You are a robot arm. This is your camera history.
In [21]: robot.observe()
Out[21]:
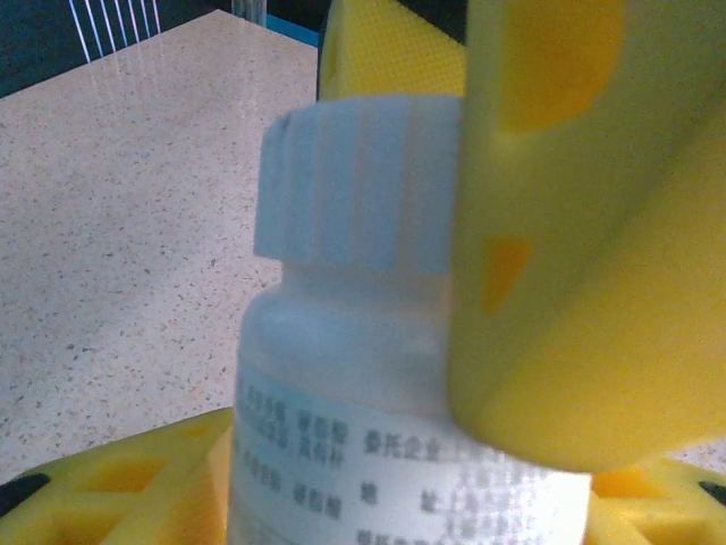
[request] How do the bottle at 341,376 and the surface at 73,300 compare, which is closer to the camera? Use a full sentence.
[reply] Looking at the bottle at 341,376 and the surface at 73,300, the camera sits closer to the bottle at 341,376.
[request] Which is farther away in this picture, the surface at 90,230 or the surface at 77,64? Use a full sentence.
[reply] Between the surface at 90,230 and the surface at 77,64, the object deeper in the scene is the surface at 77,64.
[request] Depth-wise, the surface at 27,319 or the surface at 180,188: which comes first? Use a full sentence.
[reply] The nearer to the camera, of the surface at 27,319 and the surface at 180,188, is the surface at 27,319.
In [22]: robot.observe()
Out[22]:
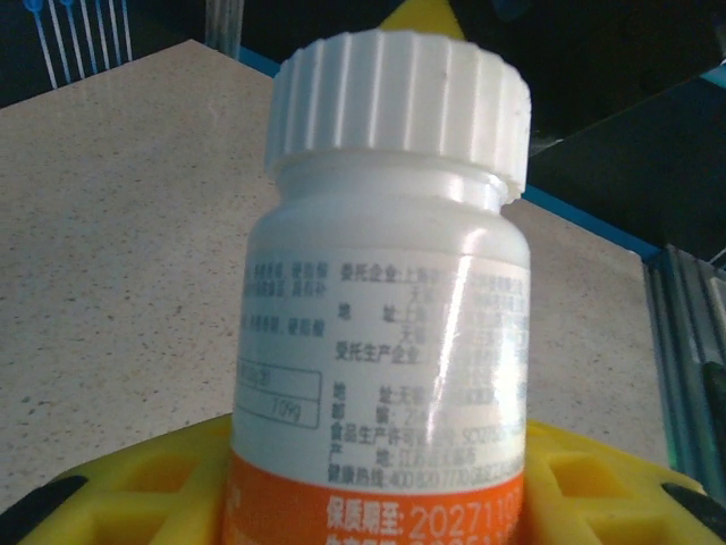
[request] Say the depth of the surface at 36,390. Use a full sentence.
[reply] The surface at 36,390 has a depth from the camera of 10.8 inches.
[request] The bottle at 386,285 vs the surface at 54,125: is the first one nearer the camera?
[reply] Yes
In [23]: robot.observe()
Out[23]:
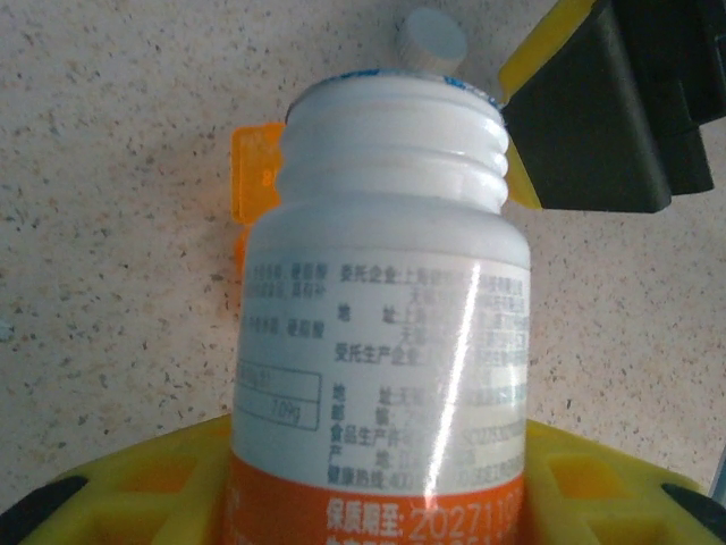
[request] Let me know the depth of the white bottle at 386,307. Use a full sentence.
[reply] Seen from the camera, the white bottle at 386,307 lies at a depth of 2.1 inches.
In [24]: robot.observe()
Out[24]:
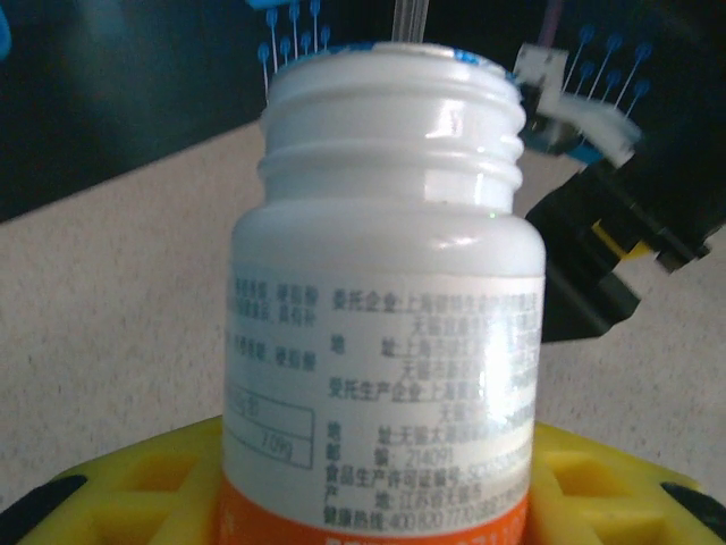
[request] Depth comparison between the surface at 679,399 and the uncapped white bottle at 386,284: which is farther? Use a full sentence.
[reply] For the surface at 679,399 versus the uncapped white bottle at 386,284, the deeper object is the surface at 679,399.
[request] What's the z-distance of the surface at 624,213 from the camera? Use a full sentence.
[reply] The surface at 624,213 sits 7.6 inches from the camera.
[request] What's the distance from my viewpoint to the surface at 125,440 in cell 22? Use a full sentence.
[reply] In camera coordinates, the surface at 125,440 in cell 22 has a depth of 10.6 inches.
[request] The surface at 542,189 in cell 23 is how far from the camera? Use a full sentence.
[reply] The camera sees the surface at 542,189 in cell 23 at a depth of 5.6 inches.
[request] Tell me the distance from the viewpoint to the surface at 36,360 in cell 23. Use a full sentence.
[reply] The surface at 36,360 in cell 23 sits 5.8 inches from the camera.
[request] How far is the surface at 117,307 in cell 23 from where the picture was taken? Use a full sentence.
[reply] Looking through the camera, the surface at 117,307 in cell 23 is about 6.4 inches away.
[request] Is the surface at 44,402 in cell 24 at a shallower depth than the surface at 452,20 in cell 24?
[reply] Yes
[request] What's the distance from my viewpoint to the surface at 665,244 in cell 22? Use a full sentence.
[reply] The camera is separated from the surface at 665,244 in cell 22 by 24.6 inches.
